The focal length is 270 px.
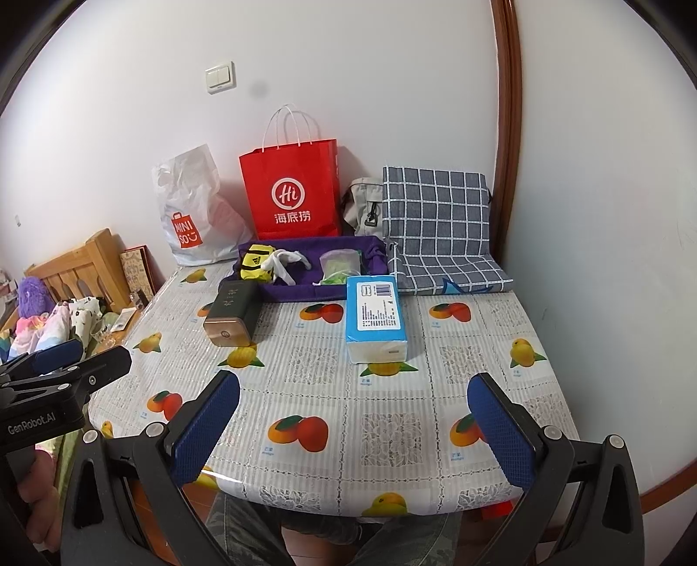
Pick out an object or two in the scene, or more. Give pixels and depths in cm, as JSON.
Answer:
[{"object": "yellow pouch", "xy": [256, 264], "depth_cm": 55.2}, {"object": "purple fabric tray", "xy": [301, 291], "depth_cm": 51.8}, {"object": "blue tissue pack", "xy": [376, 318], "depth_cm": 40.9}, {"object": "dark tin box", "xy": [231, 314], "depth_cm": 42.5}]

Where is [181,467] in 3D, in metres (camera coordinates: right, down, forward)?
(-0.053, 0.052, 0.057)

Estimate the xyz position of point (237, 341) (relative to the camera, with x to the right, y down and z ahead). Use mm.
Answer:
(-209, 81, 443)

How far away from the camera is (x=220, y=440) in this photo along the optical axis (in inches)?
12.10

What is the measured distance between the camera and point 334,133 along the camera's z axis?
63.3 cm

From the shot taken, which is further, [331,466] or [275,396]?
[275,396]

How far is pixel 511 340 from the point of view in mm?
425

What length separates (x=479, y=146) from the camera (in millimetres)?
638

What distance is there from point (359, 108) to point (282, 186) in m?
0.301

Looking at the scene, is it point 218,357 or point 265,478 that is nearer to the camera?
point 265,478

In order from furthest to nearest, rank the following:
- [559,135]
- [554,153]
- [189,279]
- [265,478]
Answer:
[189,279]
[554,153]
[559,135]
[265,478]

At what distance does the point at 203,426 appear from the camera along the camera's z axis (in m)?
0.075

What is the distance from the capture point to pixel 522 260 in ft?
2.184

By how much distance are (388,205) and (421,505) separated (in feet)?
1.861

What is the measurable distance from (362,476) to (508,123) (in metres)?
0.870

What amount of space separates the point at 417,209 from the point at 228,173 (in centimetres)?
56.1

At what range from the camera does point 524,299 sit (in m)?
0.668

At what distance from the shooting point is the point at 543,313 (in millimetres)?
573
